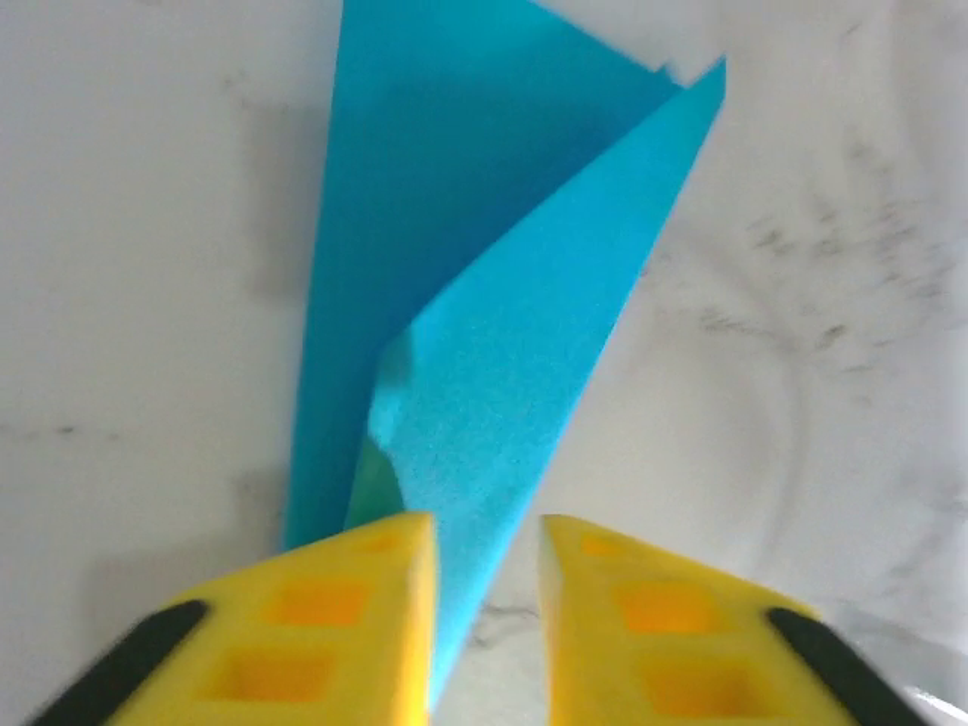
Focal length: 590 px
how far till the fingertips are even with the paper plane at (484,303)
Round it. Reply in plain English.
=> Along where the gripper points, the separation between its tips and the paper plane at (484,303) is 4cm.
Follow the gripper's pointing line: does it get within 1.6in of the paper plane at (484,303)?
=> yes
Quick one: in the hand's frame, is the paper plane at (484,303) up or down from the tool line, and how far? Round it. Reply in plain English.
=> The TCP, moving up or down in the tool frame to center on the paper plane at (484,303), needs to go 3cm up.
